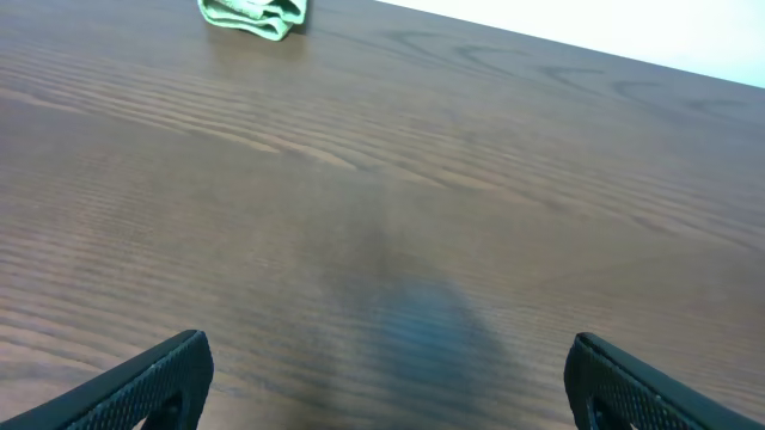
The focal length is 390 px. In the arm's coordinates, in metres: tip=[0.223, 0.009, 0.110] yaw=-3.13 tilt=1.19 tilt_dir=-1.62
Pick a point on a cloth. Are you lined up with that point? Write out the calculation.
Cloth: pixel (264, 17)
Where the gripper would land if it went straight down: below the image
Gap right in the image: about -0.118 m
Gap up in the image: about 0.400 m
Image right, in the arm's axes = (cos(yaw), sin(yaw)) = (cos(-3.13), sin(-3.13)) = (-1.000, -0.012)
Image up, in the arm's axes = (-sin(yaw), cos(yaw)) = (0.012, -1.000)
Move = gap right * image right + gap up * image up = -0.118 * (-1.000, -0.012) + 0.400 * (0.012, -1.000) = (0.123, -0.399) m
New position = tip + move = (0.223, 0.009) + (0.123, -0.399) = (0.346, -0.390) m
Length of the move = sqrt(0.123^2 + (-0.399)^2) = 0.418 m
Lined up (within 0.02 m)? 0.418 >= 0.02, so no
